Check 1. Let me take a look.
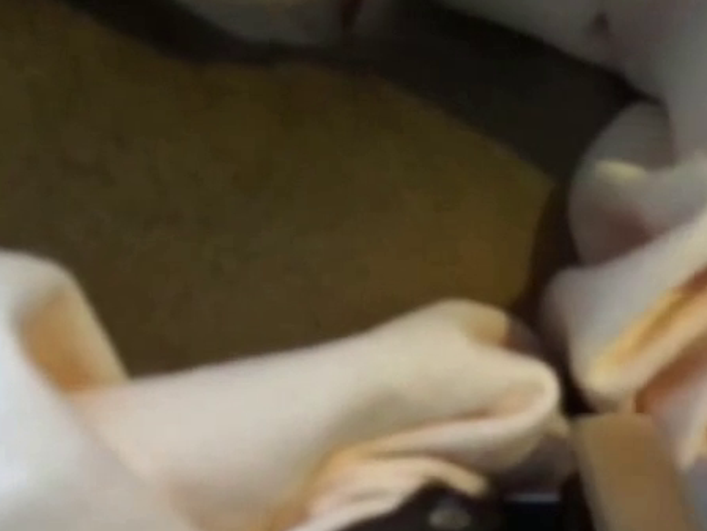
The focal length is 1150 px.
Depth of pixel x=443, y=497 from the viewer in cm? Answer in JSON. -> {"answer_cm": 11.8}
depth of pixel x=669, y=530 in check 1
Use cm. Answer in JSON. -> {"answer_cm": 10.6}
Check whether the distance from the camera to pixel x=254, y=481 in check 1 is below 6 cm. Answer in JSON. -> {"answer": false}
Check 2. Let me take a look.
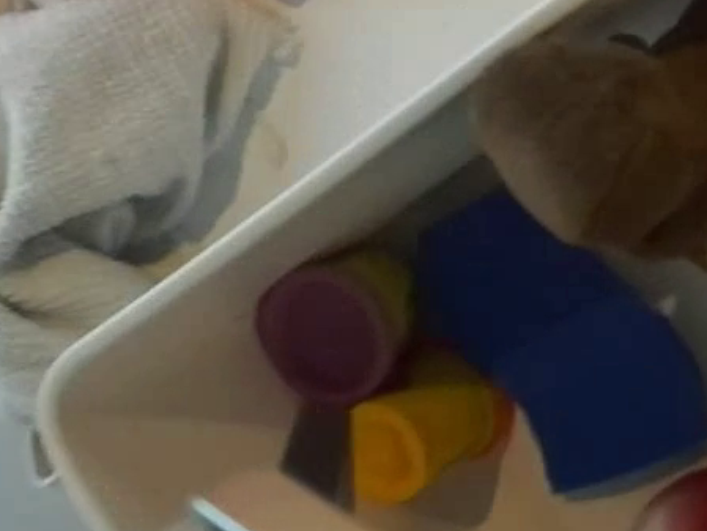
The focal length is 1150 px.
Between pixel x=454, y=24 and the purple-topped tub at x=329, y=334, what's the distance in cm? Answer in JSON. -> {"answer_cm": 12.2}
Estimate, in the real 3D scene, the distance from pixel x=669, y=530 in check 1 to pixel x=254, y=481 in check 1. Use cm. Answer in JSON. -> {"answer_cm": 4.0}
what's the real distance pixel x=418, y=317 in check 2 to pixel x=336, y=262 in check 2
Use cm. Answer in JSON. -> {"answer_cm": 3.9}
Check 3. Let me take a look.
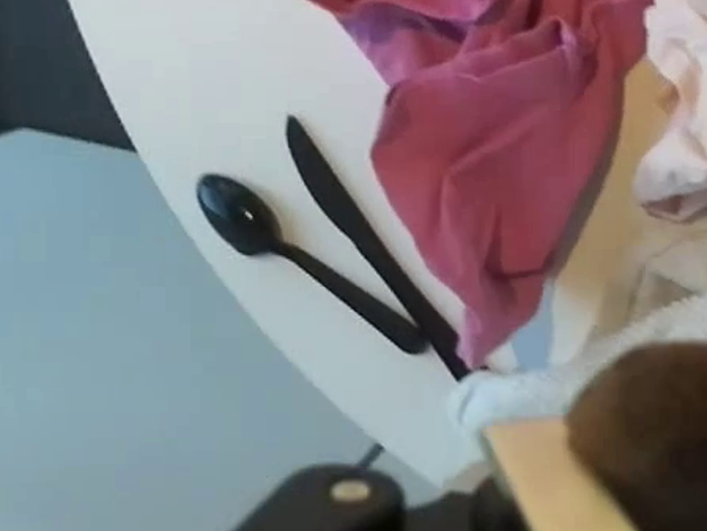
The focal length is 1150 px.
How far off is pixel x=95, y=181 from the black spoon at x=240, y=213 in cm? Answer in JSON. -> {"answer_cm": 110.3}
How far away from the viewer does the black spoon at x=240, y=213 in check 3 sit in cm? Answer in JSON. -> {"answer_cm": 63.9}
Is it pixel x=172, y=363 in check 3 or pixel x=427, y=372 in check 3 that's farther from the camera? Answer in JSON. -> {"answer": "pixel x=172, y=363 in check 3"}
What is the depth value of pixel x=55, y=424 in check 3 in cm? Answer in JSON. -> {"answer_cm": 112.1}
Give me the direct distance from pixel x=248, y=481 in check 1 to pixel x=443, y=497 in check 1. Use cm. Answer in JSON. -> {"answer_cm": 2.0}
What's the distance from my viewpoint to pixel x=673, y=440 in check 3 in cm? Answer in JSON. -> {"answer_cm": 12.2}
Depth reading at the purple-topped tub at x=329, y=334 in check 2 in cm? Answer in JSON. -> {"answer_cm": 40.5}
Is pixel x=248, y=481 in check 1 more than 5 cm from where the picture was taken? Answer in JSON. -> {"answer": true}
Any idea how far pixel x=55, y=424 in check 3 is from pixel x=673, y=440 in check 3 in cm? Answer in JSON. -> {"answer_cm": 105.5}
